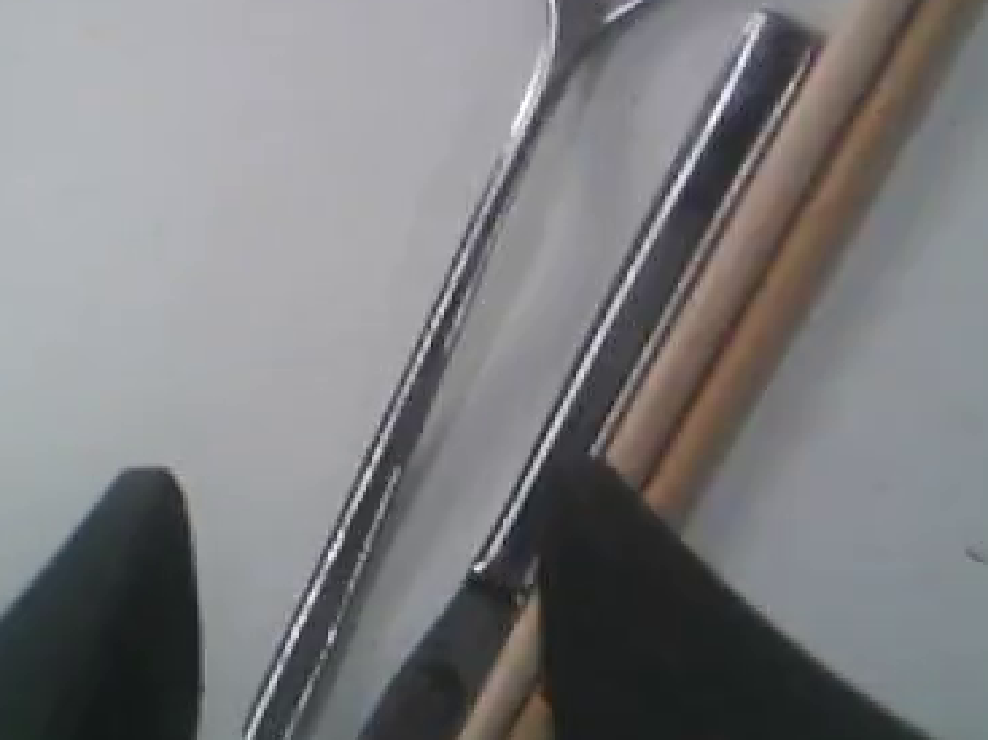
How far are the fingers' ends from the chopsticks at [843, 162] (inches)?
approx. 5.4 in
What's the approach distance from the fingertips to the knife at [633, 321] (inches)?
approx. 4.4 in
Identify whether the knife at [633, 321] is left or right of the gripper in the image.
right
